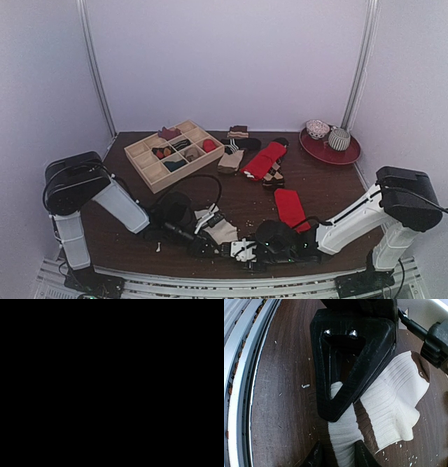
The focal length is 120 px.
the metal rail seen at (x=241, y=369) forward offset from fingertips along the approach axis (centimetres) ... 3
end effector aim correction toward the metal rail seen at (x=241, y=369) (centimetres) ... 10 to the left, 6 up
